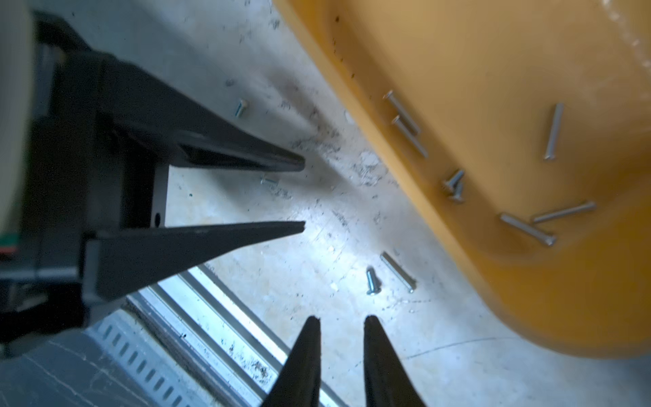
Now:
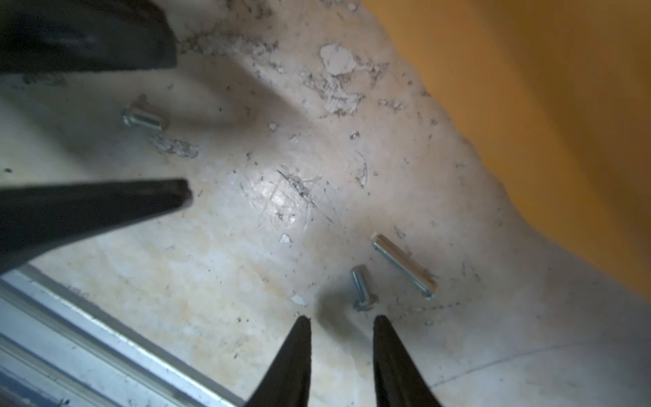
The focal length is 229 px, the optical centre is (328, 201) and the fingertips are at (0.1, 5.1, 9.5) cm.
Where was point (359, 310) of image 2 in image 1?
[369, 297]
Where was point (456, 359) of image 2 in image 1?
[428, 339]
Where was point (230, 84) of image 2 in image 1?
[313, 165]
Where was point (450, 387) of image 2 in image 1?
[424, 358]
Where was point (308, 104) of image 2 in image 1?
[352, 178]
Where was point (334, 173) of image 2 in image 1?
[362, 215]
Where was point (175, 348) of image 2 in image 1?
[256, 308]
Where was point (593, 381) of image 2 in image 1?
[519, 367]
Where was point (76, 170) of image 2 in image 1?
[226, 199]
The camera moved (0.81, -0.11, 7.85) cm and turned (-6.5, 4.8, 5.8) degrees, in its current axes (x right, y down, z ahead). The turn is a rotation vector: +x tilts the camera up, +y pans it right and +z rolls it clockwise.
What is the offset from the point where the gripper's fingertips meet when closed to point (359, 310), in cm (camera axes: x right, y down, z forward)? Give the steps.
Same point in image 1: (369, 297)
Lens distortion: small
Without the rotation = (369, 297) rotated by (6.5, -4.8, -5.8) degrees = (356, 263)
Disparity in y = 263 - 310 = -47 px
Pixels from centre = 263 - 201 = 62 px
Depth = (focal length * move down - pixels from centre * move ahead) / disparity = (229 * (-0.11) - 62 * 7.85) / (-47) = (-25.19 - 486.7) / (-47) = -511.89 / (-47) = 10.9 cm
Right of the camera ≈ 1.5 cm
Down from the camera ≈ 4.9 cm
From the fingertips = (right, down, depth) - fingertips = (1.5, 4.9, 10.9) - (0.1, 5.1, 9.5) = (1.4, -0.2, 1.4) cm
Would the fingertips close on that exact spot? maybe
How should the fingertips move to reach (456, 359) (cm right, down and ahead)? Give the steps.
Same point in image 1: (428, 339)
Lens distortion: small
Without the rotation = (428, 339) rotated by (6.5, -4.8, -5.8) degrees = (412, 293)
Disparity in y = 293 - 359 = -66 px
Pixels from centre = 293 - 201 = 92 px
Depth = (focal length * move down - pixels from centre * move ahead) / disparity = (229 * (-0.11) - 92 * 7.85) / (-66) = (-25.19 - 722.2) / (-66) = -747.39 / (-66) = 11.3 cm
Right of the camera ≈ 6.3 cm
Down from the camera ≈ 7.3 cm
From the fingertips = (right, down, depth) - fingertips = (6.3, 7.3, 11.3) - (0.1, 5.1, 9.5) = (6.2, 2.2, 1.8) cm
Would the fingertips close on that exact spot? no
